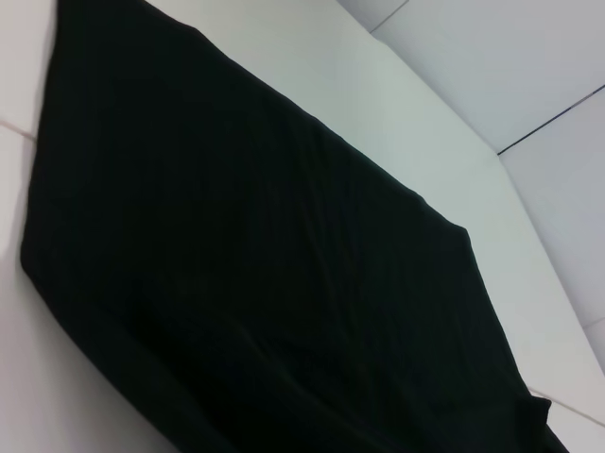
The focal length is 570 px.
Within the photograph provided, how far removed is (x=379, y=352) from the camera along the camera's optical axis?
1.353 ft

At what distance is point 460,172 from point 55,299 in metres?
0.718

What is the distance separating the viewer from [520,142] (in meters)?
1.127

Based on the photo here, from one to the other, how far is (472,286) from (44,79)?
473 millimetres

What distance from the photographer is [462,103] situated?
1.049 metres

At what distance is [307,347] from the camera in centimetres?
35.1

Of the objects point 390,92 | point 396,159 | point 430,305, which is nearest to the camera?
point 430,305

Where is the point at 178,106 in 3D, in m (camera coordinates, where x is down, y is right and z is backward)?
(-0.083, -0.078, -0.384)

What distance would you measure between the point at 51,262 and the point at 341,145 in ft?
1.170

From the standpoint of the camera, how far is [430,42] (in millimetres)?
951

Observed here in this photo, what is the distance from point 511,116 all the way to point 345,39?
46.1 cm

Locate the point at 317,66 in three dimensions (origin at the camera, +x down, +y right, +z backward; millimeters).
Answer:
(-181, 23, -636)

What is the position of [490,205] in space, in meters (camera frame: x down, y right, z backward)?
(-0.039, 0.298, -0.888)

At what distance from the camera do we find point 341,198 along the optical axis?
1.637 feet

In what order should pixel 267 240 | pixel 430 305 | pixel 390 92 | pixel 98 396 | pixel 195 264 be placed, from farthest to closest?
pixel 390 92 > pixel 430 305 > pixel 267 240 > pixel 195 264 > pixel 98 396

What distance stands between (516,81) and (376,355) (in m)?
0.785

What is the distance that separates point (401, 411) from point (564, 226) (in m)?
0.746

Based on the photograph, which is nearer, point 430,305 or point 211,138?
point 211,138

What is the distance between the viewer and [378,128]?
2.233 feet

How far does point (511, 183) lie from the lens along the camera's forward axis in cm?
109.9

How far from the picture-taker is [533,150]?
3.624 feet

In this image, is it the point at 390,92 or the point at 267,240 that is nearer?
the point at 267,240

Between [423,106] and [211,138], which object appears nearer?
[211,138]
